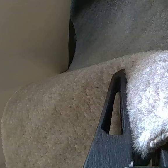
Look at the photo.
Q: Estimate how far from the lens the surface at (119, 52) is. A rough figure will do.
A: 41 cm
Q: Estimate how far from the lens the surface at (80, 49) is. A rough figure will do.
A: 57 cm
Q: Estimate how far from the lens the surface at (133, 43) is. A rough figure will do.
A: 35 cm
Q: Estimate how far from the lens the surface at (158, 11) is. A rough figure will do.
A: 27 cm
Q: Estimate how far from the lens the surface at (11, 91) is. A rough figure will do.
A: 39 cm
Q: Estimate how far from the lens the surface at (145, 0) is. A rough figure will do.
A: 29 cm
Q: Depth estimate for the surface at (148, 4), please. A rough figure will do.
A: 29 cm
